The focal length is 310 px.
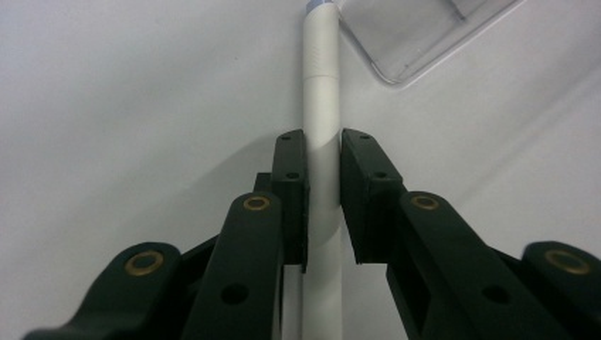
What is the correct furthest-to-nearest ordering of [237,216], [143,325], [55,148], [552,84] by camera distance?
[552,84] → [55,148] → [237,216] → [143,325]

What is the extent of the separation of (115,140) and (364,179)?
88 millimetres

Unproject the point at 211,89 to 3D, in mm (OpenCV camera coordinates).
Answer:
(-33, -30, 113)

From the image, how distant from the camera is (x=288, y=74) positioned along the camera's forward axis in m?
0.116

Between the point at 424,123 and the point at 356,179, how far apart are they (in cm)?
5.4

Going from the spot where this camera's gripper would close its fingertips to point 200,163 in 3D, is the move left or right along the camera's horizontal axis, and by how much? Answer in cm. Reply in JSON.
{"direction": "left", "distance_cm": 4.6}

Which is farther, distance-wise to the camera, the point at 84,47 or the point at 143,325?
the point at 84,47

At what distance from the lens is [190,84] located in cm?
11.2

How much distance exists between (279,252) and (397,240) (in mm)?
32

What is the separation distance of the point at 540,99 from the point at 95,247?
180 mm

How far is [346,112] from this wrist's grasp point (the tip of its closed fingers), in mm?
26

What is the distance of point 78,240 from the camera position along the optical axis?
104mm

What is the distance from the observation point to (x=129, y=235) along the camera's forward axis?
0.349 ft

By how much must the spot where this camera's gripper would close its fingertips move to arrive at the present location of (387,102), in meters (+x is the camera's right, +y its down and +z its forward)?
(0.024, -0.028, 0.008)

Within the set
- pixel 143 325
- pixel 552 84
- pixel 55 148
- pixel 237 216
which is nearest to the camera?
pixel 143 325

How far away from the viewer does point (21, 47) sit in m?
0.107

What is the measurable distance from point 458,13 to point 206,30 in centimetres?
10.2

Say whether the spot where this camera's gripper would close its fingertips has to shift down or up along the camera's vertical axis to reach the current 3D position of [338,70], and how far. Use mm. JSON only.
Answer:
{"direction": "up", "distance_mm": 36}

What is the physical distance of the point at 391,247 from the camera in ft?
0.263

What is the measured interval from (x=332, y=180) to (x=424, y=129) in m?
0.050

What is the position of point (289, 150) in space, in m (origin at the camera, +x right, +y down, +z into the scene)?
(-0.003, -0.006, 0.091)

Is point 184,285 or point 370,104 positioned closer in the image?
point 184,285

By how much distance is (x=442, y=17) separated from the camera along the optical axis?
12.5 cm

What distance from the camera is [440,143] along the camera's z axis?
12.1 centimetres

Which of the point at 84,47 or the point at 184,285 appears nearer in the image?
the point at 184,285

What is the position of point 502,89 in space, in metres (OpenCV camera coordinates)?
(0.083, -0.033, 0.125)

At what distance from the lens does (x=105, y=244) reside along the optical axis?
10.5 centimetres
